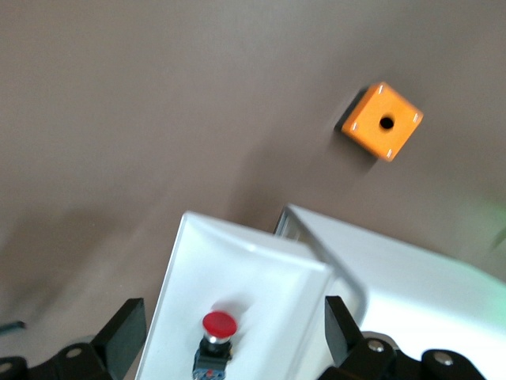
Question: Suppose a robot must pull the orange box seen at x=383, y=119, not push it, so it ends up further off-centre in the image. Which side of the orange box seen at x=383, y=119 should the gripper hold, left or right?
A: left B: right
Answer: B

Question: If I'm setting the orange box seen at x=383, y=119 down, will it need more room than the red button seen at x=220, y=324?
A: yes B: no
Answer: A

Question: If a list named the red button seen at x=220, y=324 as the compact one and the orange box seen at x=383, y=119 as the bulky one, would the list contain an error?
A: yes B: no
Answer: B

